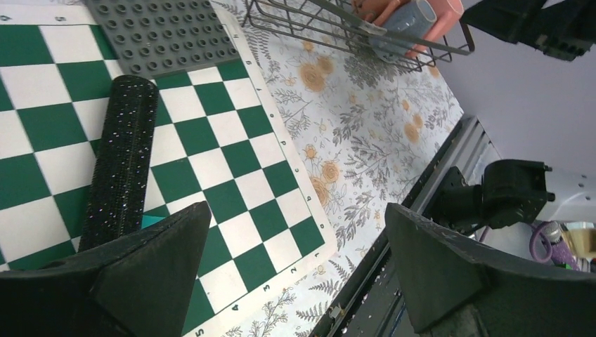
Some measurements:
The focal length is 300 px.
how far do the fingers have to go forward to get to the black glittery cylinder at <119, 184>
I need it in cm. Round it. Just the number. 6
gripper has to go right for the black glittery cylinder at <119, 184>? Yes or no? no
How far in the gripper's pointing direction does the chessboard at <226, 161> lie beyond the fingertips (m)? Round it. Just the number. 0.13
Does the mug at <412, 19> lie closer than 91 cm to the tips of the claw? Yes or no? yes
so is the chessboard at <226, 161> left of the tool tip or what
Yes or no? yes
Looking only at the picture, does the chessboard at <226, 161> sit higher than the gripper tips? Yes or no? yes
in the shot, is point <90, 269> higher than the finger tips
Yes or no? no
